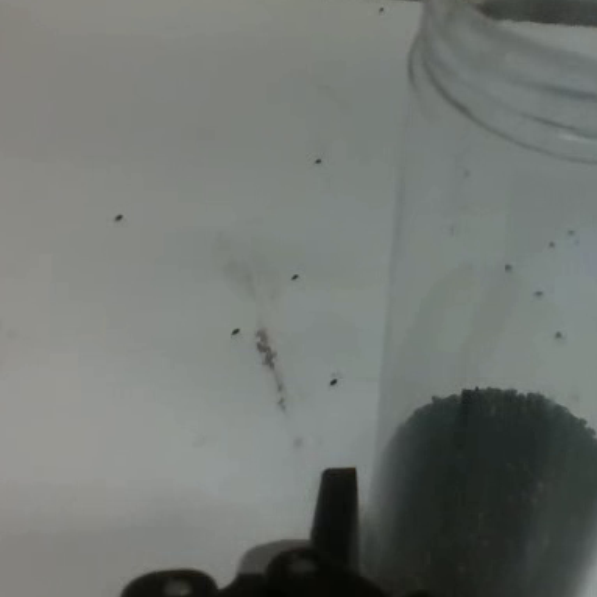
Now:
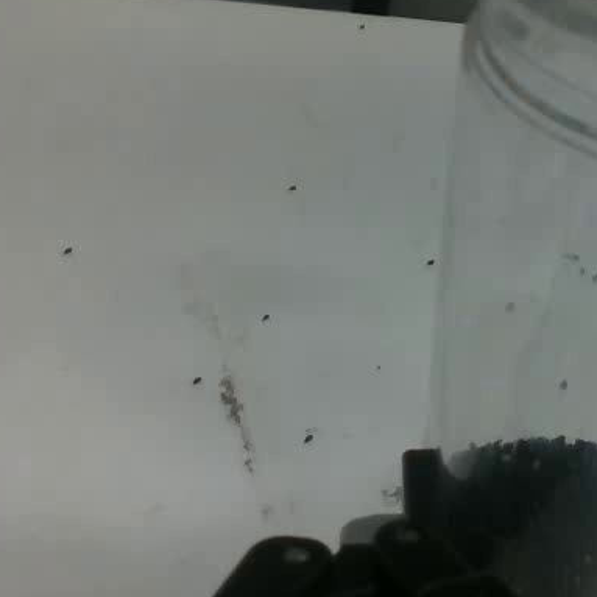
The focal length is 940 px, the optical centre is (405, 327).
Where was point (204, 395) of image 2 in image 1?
[242, 344]
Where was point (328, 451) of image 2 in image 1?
[350, 392]
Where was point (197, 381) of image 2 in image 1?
[235, 332]
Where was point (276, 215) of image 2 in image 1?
[302, 187]
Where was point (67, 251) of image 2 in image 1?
[118, 218]
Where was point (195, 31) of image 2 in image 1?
[226, 16]
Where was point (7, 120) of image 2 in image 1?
[57, 101]
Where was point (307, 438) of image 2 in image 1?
[333, 382]
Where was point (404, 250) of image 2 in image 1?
[418, 218]
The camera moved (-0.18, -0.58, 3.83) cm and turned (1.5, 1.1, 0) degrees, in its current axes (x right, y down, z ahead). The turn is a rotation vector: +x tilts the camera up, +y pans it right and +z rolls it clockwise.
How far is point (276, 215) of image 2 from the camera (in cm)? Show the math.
Same point in image 1: (302, 187)
Lens distortion: small
Without the rotation = (302, 187) rotated by (-1.5, -1.1, 0) degrees = (284, 212)
Disparity in x = 284 - 276 = 8 px, too small to triangulate
Estimated depth ≈ 36.3 cm
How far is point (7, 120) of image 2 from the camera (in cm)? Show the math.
Same point in image 1: (57, 101)
Lens distortion: small
Without the rotation = (57, 101) rotated by (-1.5, -1.1, 0) degrees = (38, 125)
Disparity in x = 38 - 7 = 31 px
Pixels from centre = 38 - 405 = -367 px
Depth = (focal length * move right - pixels from centre * move ahead) / disparity = (940 * (-0.18) - (-367) * 3.83) / 31 = (-169.2 - (-1405.61)) / 31 = 1236.41 / 31 = 39.9 cm
